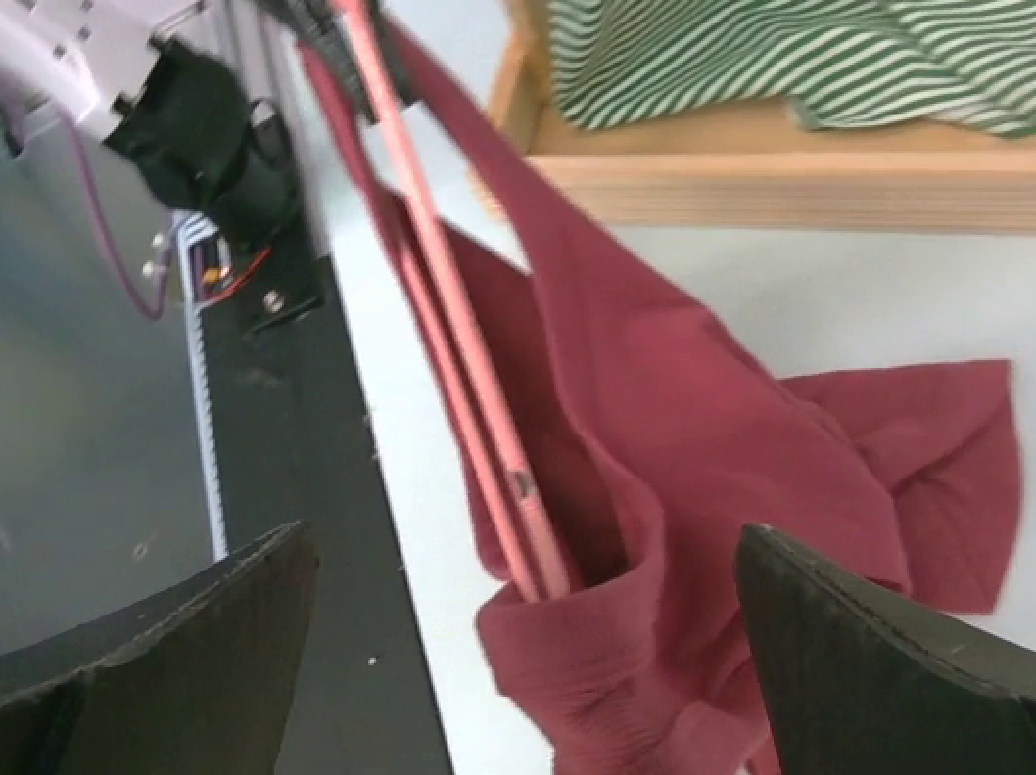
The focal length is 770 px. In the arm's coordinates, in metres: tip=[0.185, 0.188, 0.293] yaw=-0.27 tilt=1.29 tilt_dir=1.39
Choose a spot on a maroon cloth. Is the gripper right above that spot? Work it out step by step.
Maroon cloth: pixel (664, 441)
Spot straight below the gripper: (683, 678)
Error right in the picture ≈ 0.013 m (as if seen from straight overhead; perspective puts the point's pixel left of the landing spot)
Error up in the picture ≈ 0.075 m
Picture right, in the arm's axes = (cos(yaw), sin(yaw)) = (cos(-0.27), sin(-0.27)) = (0.964, -0.267)
Picture up, in the arm's axes = (-sin(yaw), cos(yaw)) = (0.267, 0.964)
Move = error right * picture right + error up * picture up = 0.013 * (0.964, -0.267) + 0.075 * (0.267, 0.964) = (0.033, 0.069) m
Target = tip + move = (0.185, 0.188) + (0.033, 0.069) = (0.218, 0.257) m
Distance to move = sqrt(0.033^2 + 0.069^2) = 0.076 m
Lined up (within 0.02 m)? 0.076 >= 0.02, so no
